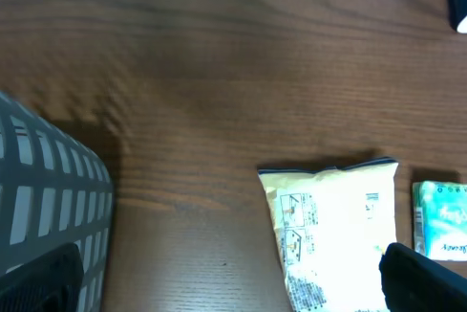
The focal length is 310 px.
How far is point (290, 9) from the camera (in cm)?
35.5
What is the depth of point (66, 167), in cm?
20.0
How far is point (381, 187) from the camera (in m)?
0.286
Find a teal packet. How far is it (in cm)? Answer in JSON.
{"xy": [446, 228], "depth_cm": 29.1}
